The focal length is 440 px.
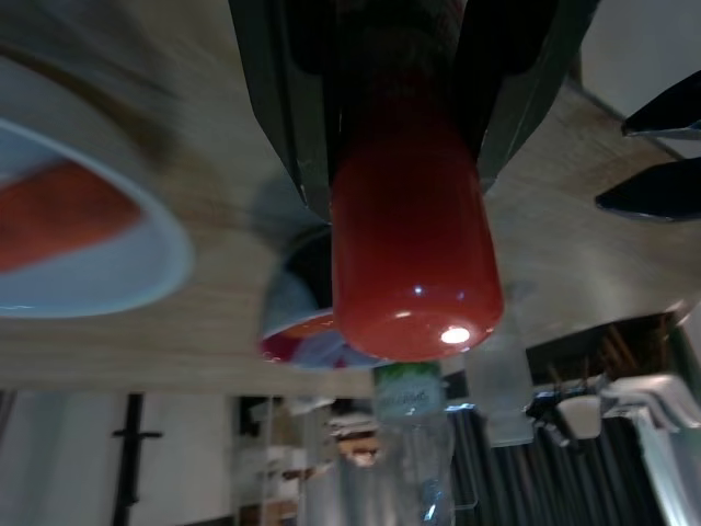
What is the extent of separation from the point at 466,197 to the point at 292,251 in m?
0.195

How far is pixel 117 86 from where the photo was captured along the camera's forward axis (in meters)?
0.163

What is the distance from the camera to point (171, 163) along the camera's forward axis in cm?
20.6

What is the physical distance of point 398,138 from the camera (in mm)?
70

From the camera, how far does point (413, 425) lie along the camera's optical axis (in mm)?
357

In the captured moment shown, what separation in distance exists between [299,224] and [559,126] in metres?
0.150

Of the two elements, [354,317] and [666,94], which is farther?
[666,94]

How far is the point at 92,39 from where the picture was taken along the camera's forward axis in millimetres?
145

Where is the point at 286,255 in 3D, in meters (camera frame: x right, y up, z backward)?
(-0.037, 0.009, -0.258)

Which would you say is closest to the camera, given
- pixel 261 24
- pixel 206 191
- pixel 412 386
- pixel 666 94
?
pixel 261 24

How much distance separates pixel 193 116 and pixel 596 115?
18.5 cm

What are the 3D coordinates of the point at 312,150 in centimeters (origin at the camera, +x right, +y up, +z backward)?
(-0.6, 2.0, -7.2)

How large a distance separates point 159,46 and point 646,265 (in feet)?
1.396

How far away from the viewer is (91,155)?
0.120 meters

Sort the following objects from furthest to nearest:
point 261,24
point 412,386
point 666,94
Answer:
point 412,386, point 666,94, point 261,24

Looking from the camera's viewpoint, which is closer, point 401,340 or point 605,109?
point 401,340

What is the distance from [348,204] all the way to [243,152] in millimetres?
149

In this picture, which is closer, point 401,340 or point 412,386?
point 401,340

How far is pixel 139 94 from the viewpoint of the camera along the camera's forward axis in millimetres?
168

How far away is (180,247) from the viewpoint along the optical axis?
185 millimetres

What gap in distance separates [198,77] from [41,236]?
94 mm

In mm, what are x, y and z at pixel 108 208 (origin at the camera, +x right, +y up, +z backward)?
(-97, 25, -176)

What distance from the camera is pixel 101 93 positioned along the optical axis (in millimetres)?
165
